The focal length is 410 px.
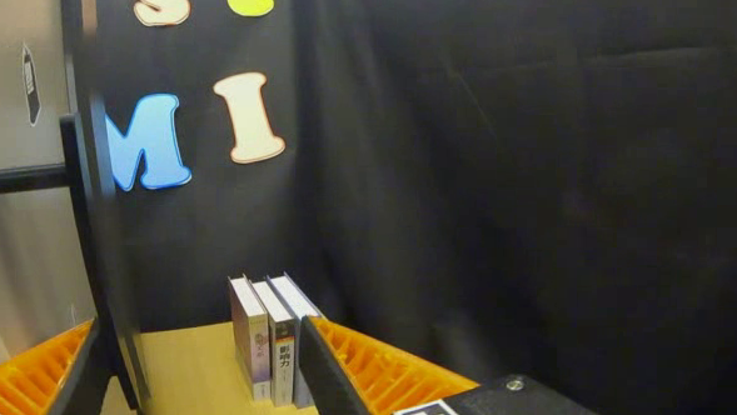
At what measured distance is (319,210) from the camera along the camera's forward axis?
1.197 metres

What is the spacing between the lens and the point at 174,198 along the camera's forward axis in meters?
0.926

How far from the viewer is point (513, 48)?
31.14 inches

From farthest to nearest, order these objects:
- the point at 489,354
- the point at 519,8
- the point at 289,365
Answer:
1. the point at 489,354
2. the point at 519,8
3. the point at 289,365

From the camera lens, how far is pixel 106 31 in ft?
2.704

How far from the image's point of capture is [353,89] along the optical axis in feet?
3.795

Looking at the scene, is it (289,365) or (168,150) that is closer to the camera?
(289,365)

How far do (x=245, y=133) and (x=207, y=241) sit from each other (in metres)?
0.361

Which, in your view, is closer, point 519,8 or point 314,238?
point 519,8

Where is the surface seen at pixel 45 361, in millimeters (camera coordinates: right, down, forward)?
(-94, 64, 89)

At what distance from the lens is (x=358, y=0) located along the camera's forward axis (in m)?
1.096

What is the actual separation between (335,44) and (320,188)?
51.3 centimetres

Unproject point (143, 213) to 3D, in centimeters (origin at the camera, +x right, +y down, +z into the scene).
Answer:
(-54.8, 2.8, 87.4)

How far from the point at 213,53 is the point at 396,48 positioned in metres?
0.537

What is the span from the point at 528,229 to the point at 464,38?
0.512m

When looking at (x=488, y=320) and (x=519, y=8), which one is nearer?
(x=519, y=8)

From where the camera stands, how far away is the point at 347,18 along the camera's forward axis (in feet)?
3.730

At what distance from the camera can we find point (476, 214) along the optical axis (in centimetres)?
98.2

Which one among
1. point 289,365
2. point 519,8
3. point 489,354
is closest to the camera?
point 289,365

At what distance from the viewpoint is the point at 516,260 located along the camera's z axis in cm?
92.3

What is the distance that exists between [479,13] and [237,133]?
0.744 metres

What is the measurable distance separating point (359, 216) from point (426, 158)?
270 mm

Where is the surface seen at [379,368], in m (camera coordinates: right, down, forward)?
(0.009, 0.059, 0.123)
